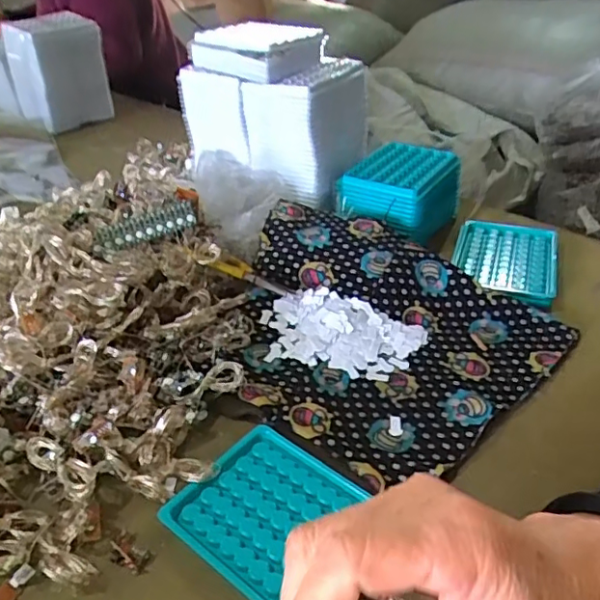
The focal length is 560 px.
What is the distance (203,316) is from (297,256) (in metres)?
0.117

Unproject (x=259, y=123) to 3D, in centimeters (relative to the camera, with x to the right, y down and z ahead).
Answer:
(-4.4, -19.1, 60.7)

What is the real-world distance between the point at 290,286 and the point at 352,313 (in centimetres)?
6.9

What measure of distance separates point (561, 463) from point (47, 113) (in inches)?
36.14

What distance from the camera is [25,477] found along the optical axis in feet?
1.216

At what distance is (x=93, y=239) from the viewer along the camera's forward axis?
0.484 m

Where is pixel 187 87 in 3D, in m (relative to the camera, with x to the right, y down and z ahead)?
(-0.128, -0.243, 0.637)

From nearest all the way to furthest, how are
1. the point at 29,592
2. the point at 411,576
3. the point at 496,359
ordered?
the point at 411,576 < the point at 29,592 < the point at 496,359

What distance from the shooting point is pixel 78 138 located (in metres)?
0.925

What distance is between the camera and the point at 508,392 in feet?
1.403

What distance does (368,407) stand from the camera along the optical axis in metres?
0.415

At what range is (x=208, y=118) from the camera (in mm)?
643

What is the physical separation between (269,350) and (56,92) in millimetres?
697

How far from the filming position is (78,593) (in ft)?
1.014

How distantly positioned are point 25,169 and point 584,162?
1.426m

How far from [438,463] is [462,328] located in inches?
6.06

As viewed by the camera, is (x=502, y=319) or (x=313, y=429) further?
(x=502, y=319)

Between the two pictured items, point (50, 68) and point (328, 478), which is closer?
point (328, 478)

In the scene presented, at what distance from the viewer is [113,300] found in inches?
17.20

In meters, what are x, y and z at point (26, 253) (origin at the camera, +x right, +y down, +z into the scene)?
(-0.235, -0.040, 0.480)

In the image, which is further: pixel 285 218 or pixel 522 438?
pixel 285 218

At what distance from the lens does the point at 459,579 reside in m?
0.176

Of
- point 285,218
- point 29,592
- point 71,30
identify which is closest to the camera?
point 29,592
